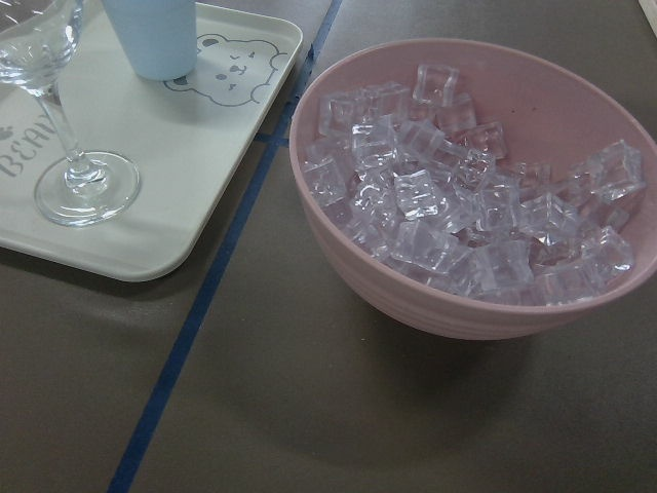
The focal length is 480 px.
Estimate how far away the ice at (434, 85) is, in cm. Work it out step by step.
Actual span ~ 2.6 cm
Edge pixels: (431, 104), (439, 65)
Span in the image = sqrt((439 - 431)**2 + (104 - 65)**2) = 40 px
Depth = focal length * actual span / span in the image = 480 * 2.6 / 40 = 31.2 cm
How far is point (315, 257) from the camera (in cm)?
32.0
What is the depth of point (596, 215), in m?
0.268
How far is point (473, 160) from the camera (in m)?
0.303
